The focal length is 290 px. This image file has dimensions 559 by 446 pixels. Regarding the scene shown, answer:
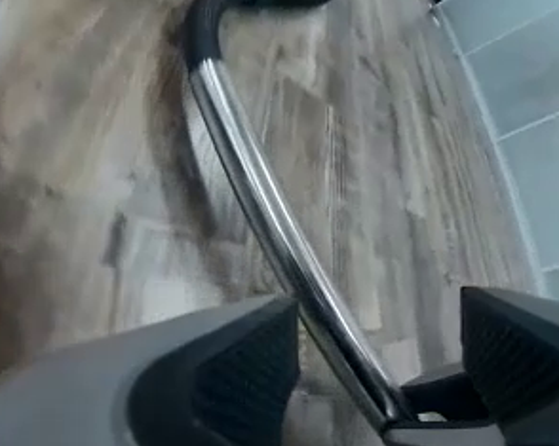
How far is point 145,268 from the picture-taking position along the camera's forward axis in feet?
0.691

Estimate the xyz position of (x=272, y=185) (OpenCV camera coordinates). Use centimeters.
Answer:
(-0.4, -2.1, 16.6)

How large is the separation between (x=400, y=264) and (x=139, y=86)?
0.402m

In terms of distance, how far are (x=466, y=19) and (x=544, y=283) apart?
2.811 metres

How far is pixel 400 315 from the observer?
0.385 m

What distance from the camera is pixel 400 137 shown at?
558 mm

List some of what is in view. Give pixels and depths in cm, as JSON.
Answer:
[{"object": "wand", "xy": [263, 207], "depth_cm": 16.5}]

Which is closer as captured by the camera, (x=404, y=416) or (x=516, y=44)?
(x=404, y=416)

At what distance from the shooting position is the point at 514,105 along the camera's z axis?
5.467 feet

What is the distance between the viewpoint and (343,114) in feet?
1.414

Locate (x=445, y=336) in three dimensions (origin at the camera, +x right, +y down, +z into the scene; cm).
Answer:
(27.9, 22.0, 45.6)

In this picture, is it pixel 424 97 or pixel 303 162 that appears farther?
pixel 424 97

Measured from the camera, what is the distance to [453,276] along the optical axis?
1.792 ft

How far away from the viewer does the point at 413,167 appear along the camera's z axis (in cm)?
56.1

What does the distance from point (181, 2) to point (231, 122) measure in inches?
8.92

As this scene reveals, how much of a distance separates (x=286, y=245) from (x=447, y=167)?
0.773m

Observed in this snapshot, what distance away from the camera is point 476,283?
63.0 cm

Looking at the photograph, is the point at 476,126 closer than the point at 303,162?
No
